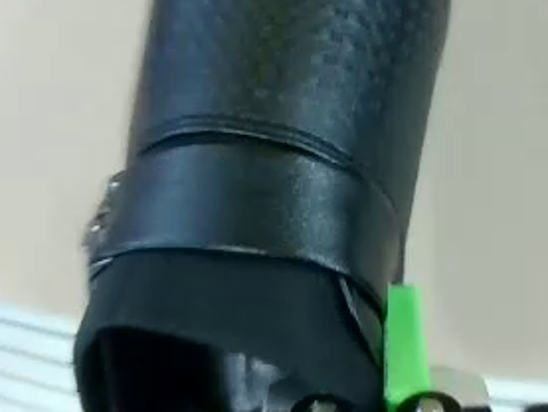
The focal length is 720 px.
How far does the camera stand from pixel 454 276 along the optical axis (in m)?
0.391

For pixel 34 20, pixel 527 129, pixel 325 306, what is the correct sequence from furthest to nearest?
pixel 34 20 > pixel 527 129 > pixel 325 306

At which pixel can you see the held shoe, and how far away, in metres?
[287, 36], 0.138 metres

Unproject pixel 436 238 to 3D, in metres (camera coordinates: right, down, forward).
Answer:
(0.089, 0.019, 0.391)

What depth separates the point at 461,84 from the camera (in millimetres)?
371

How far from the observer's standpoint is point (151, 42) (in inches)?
6.07

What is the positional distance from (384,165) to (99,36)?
346 mm

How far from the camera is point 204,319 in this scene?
0.120 metres

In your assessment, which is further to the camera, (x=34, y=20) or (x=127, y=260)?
(x=34, y=20)

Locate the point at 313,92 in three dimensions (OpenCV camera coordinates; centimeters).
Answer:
(0.7, -2.2, 13.5)

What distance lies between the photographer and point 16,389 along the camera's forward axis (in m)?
0.717

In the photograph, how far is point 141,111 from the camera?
14.9cm

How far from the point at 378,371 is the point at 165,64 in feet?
0.245

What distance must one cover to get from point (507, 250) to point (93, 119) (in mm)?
269

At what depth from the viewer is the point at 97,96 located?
1.488 feet

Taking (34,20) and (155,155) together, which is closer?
(155,155)

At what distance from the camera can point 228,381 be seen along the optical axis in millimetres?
143

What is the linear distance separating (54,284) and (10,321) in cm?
24.6
